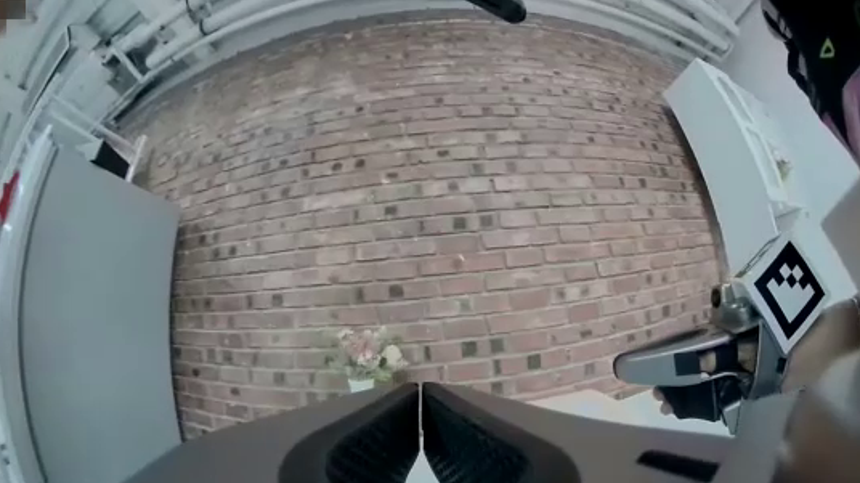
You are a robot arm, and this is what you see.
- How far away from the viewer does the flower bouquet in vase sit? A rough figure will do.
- 0.48 m
